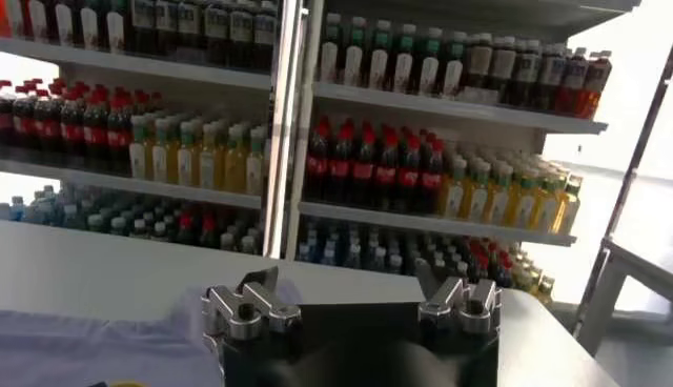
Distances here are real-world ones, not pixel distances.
The spot at pixel column 448, row 96 and the spot at pixel column 139, row 176 are 96.4 cm apart.
Looking through the camera, the spot at pixel column 139, row 176 is about 106.6 cm away.
The camera is separated from the spot at pixel column 88, row 212 by 114.3 cm.
From where the picture was taken, the spot at pixel column 453, row 93 is about 102.1 cm away.
Along the camera's viewing axis, the spot at pixel column 448, row 96 is 102.1 cm out.
